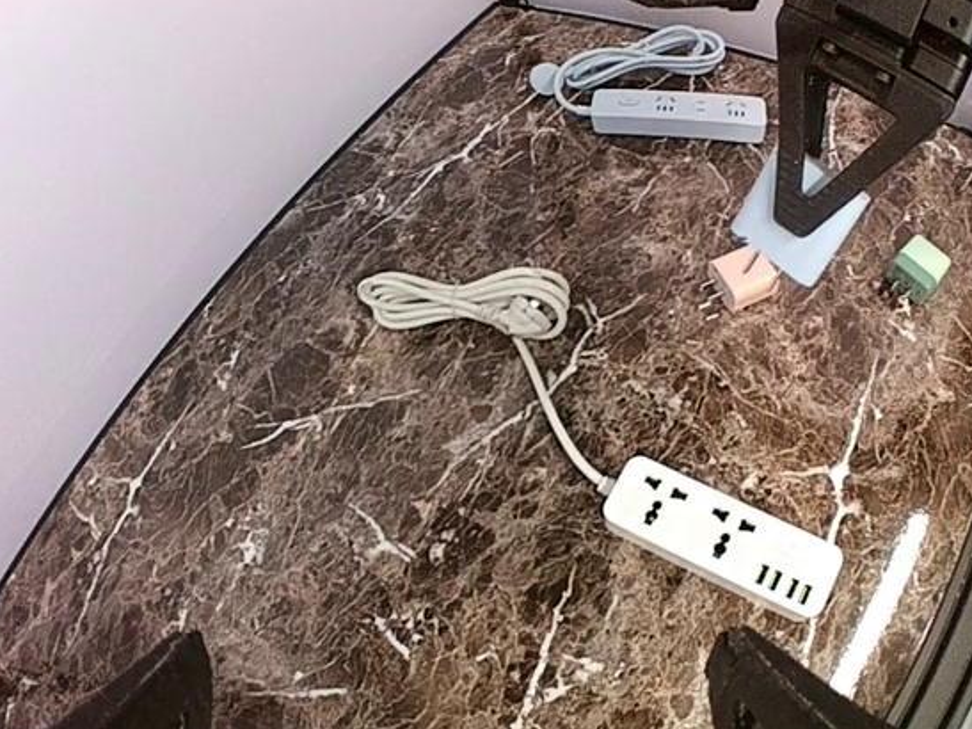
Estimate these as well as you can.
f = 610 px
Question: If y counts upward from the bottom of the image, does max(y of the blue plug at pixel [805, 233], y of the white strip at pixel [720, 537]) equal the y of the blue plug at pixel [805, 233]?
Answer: yes

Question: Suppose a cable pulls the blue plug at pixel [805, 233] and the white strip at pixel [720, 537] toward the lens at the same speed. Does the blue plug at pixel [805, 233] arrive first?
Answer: yes

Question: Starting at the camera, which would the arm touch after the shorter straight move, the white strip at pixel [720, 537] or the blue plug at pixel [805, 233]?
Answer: the blue plug

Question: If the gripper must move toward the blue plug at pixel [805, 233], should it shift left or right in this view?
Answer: right

